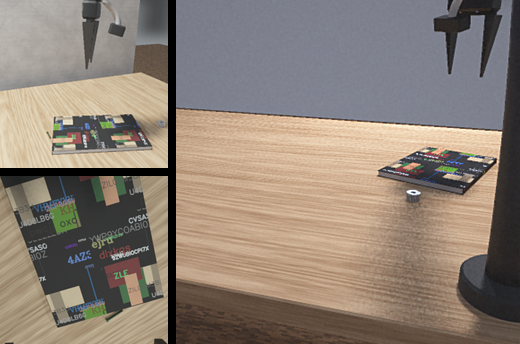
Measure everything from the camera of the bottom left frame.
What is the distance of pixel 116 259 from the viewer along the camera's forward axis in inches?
10.49

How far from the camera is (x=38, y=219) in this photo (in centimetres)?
24.9

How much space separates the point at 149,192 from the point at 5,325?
0.291 m

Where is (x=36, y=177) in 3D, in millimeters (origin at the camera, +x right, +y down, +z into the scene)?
(-59, -103, 237)

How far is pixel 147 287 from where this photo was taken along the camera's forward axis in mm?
279

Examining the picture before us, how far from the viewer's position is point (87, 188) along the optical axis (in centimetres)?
24.2

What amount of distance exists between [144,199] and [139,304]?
159mm

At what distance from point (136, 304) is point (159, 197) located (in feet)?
0.518

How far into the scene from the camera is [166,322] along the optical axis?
30.7 centimetres

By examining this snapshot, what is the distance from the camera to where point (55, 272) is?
26.8cm

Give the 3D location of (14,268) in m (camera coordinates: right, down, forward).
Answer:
(-0.101, 0.013, 0.276)

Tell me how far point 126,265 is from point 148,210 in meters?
0.083

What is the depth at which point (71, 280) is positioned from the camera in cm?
27.2

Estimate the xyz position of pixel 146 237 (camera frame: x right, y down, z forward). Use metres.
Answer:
(0.087, -0.031, 0.260)

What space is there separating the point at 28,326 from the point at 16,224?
0.522 ft

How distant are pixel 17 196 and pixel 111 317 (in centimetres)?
22.1

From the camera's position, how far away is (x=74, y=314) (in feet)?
0.936

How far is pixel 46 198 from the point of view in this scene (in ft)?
0.798
